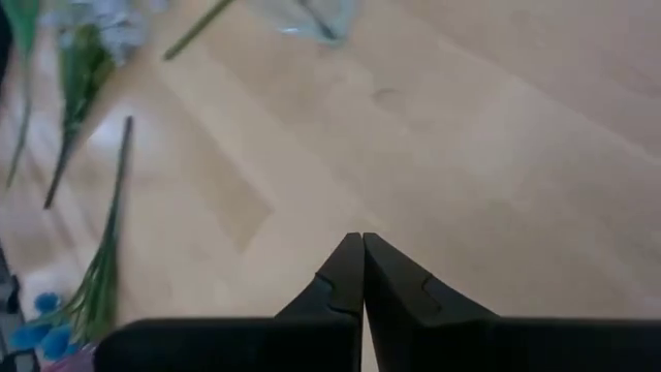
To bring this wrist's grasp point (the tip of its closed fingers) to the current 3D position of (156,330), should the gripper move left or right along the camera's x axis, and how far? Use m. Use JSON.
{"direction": "left", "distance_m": 0.029}

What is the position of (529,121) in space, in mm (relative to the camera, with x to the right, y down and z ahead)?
(86, -29, 145)

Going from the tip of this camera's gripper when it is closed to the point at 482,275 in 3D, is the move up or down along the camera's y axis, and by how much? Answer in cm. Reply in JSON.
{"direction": "down", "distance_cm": 2.2}

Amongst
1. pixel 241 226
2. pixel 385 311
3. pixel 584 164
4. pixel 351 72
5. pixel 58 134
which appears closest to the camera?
pixel 385 311

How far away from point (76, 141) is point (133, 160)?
128 millimetres

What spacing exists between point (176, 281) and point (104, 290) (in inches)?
4.01

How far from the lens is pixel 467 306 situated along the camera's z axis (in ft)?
0.20

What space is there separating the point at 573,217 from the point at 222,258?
0.708ft

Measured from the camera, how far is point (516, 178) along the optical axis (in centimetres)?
14.7

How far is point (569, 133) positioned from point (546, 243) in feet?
0.15

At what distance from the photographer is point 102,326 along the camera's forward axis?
321 mm

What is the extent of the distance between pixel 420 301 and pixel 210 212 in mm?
222

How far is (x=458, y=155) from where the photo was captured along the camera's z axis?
0.16 m

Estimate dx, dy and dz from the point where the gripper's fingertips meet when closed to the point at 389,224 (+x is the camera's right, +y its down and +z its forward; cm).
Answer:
(2.1, 0.1, 6.9)

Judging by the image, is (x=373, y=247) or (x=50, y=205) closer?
(x=373, y=247)

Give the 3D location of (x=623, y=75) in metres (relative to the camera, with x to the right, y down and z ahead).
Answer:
(0.113, -0.043, 0.128)

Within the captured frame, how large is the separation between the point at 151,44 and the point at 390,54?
0.24 metres

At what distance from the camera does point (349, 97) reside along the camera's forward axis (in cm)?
19.3

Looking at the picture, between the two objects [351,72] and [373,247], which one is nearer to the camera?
[373,247]

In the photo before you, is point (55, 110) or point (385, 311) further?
point (55, 110)

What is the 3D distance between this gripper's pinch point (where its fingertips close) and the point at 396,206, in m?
0.07

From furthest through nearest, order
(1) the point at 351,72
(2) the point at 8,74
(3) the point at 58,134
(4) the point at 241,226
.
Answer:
(2) the point at 8,74, (3) the point at 58,134, (4) the point at 241,226, (1) the point at 351,72

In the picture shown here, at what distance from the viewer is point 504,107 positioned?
15.0 centimetres

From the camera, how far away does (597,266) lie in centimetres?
13.1

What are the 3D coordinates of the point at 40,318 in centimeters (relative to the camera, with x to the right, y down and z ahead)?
(-32.0, 14.4, 36.5)

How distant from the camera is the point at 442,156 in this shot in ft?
0.54

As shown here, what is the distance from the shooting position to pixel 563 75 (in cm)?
13.8
